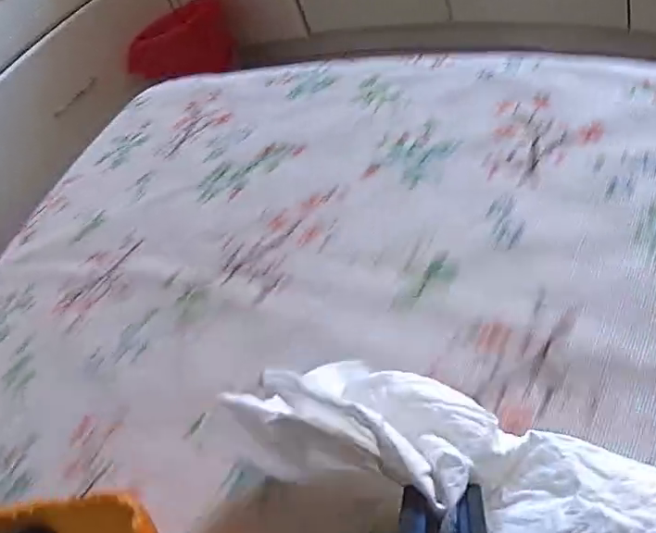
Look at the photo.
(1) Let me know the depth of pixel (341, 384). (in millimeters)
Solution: 143
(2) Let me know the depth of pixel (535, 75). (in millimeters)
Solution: 247
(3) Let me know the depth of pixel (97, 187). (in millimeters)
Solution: 322
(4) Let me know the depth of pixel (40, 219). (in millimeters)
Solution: 328
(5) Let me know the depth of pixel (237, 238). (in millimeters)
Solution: 235
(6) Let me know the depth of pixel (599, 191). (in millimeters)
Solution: 183
